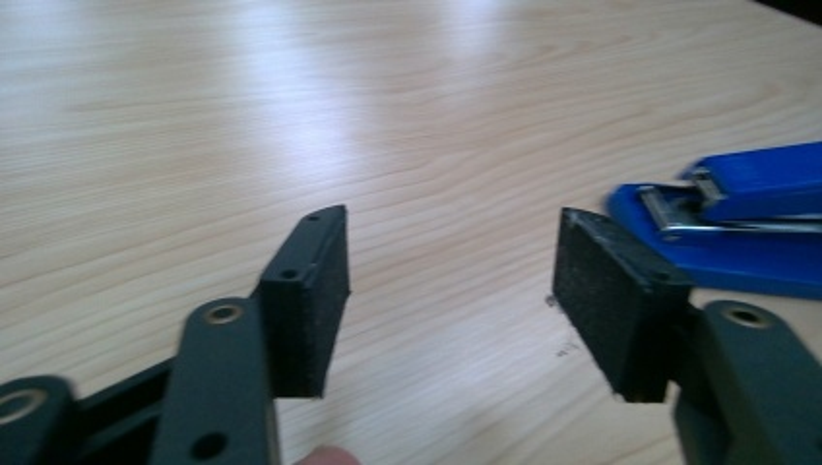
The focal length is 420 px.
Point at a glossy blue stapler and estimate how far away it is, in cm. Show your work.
Location: (731, 225)
Opposite edges: (714, 155), (714, 285)
Apparent size = 285 − 155 = 130 px
Physical size ≈ 5.0 cm
Depth = focal length × physical size / apparent size = 420 × 5.0 / 130 = 16.2 cm
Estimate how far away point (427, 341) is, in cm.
13.7
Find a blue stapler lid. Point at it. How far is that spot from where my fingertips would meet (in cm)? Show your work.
Where the fingertips would meet: at (448, 240), depth ≈ 11.2 cm
Blue stapler lid: at (755, 185), depth ≈ 15.3 cm
Ahead = object depth − fingertip depth = 15.3 − 11.2 = 4.1 cm
Right of the fingertips ≈ 11.6 cm
Down from the fingertips ≈ -2.0 cm
Distance = √(ahead² + right² + down²) = √(4.1² + 11.6² + (-2.0)²) = 12.5 cm
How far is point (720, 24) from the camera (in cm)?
39.1
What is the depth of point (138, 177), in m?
0.17
